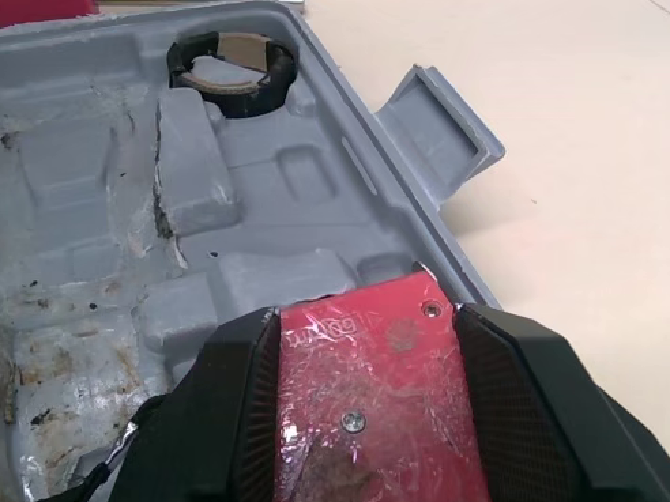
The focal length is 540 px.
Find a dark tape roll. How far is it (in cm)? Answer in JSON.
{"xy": [260, 53], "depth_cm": 19.4}
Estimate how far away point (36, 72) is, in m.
0.18
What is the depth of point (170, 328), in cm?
11.9
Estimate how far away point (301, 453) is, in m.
0.09
